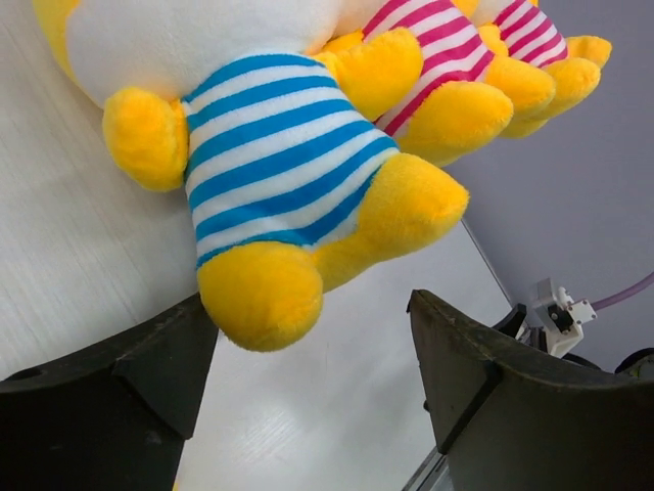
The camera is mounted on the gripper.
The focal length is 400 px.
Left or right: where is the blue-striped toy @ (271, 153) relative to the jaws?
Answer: The answer is left.
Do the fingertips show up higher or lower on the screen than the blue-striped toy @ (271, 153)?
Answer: In the frame, the fingertips appear lower than the blue-striped toy @ (271, 153).
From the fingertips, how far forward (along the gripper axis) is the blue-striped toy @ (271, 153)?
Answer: 1 inch forward.
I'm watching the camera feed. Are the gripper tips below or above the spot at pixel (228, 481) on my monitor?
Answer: The gripper tips appear above the spot at pixel (228, 481) in the picture.
